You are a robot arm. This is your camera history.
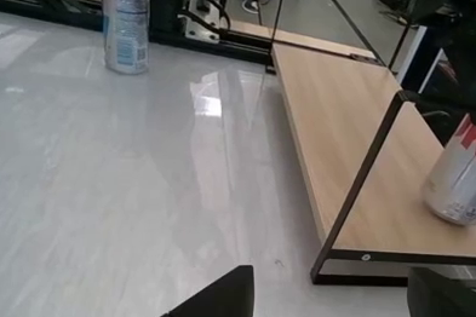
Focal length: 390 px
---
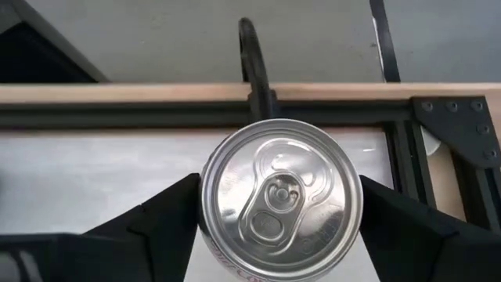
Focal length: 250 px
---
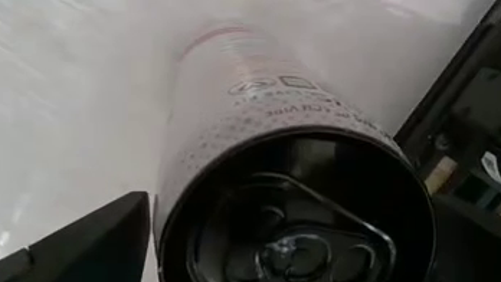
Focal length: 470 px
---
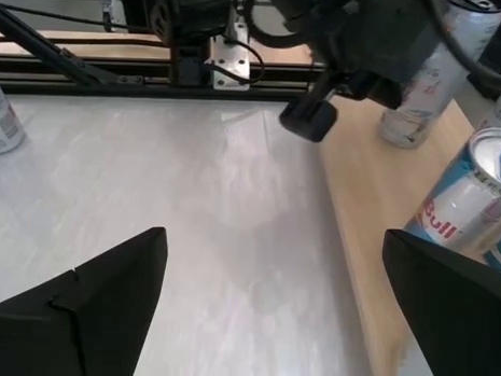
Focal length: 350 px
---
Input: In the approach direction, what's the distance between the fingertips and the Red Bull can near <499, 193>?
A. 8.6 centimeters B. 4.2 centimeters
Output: A
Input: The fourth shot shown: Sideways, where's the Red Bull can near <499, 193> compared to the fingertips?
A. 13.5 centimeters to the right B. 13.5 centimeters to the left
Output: A
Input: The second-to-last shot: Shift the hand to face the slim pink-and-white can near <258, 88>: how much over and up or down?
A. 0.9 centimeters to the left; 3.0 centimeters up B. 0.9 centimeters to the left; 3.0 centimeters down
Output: A
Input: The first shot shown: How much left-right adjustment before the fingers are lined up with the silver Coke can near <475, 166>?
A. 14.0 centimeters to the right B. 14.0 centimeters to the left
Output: A
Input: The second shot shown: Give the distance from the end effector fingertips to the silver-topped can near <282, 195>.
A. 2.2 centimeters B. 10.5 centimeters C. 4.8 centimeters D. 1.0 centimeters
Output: A
